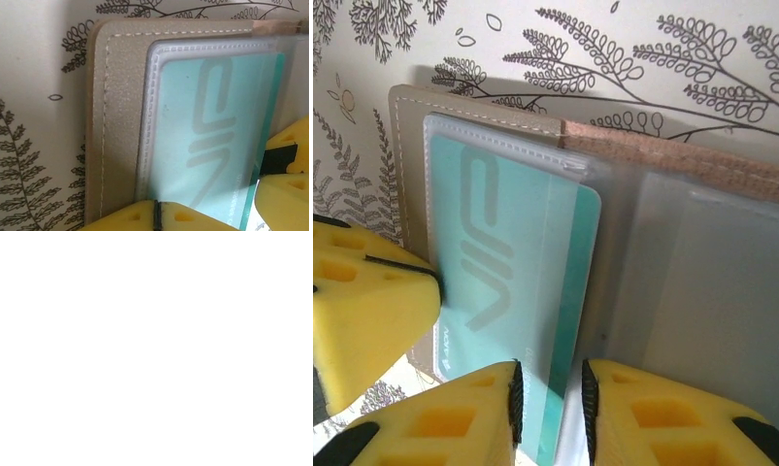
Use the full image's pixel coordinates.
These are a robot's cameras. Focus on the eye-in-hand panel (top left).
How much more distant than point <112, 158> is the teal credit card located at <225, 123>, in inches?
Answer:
0.8 inches
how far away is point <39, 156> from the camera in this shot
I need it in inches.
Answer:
2.8 inches
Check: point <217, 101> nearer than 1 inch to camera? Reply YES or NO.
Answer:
NO
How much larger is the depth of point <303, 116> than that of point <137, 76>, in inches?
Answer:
2.7 inches
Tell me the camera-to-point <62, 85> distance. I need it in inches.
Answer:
2.7 inches
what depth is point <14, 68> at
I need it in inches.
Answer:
2.4 inches
